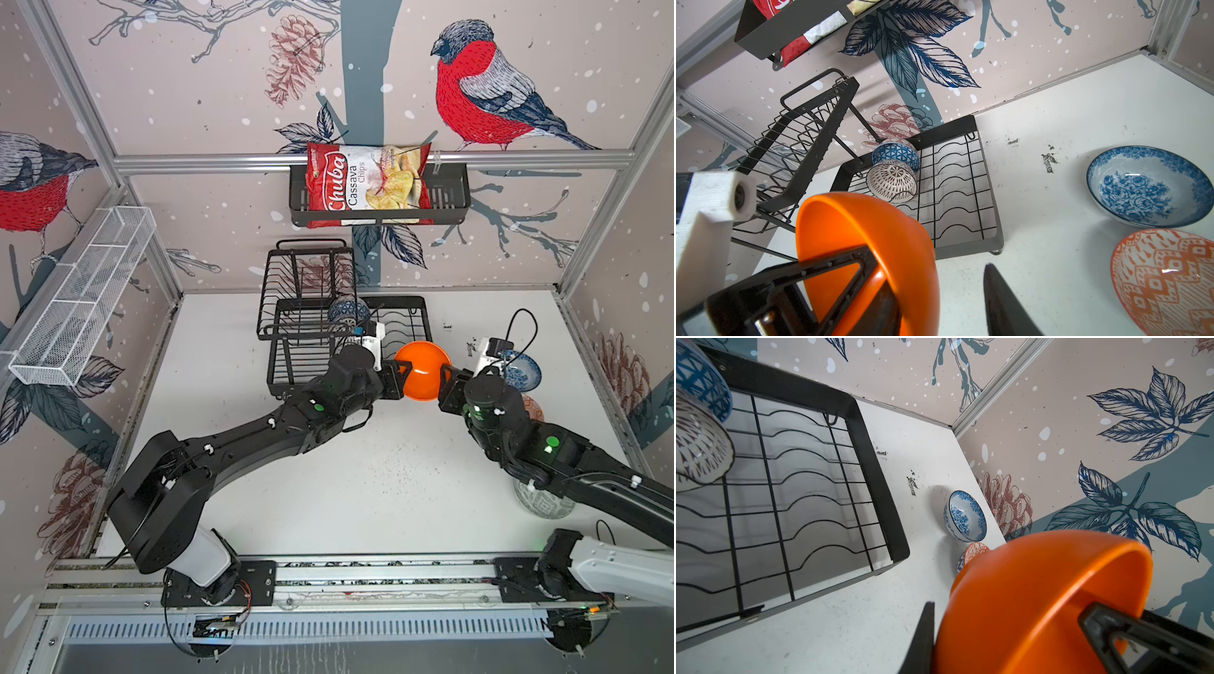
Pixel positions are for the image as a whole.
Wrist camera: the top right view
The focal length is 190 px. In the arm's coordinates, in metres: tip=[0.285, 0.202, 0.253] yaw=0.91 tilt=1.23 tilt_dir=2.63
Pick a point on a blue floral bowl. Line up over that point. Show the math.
Blue floral bowl: pixel (1142, 186)
Where the gripper would land: (1009, 320)
Error right in the image ≈ 0.231 m
Error up in the image ≈ 0.139 m
Image right, in the arm's axes = (cos(yaw), sin(yaw)) = (cos(0.91), sin(0.91)) = (0.614, 0.790)
Image up, in the arm's axes = (-sin(yaw), cos(yaw)) = (-0.790, 0.614)
Move = error right * image right + error up * image up = 0.231 * (0.614, 0.790) + 0.139 * (-0.790, 0.614) = (0.032, 0.268) m
Goal = tip + move = (0.285, 0.202) + (0.032, 0.268) = (0.317, 0.470) m
Length of the move = sqrt(0.032^2 + 0.268^2) = 0.270 m
Lined up before moving (within 0.02 m)? 0.270 >= 0.02, so no
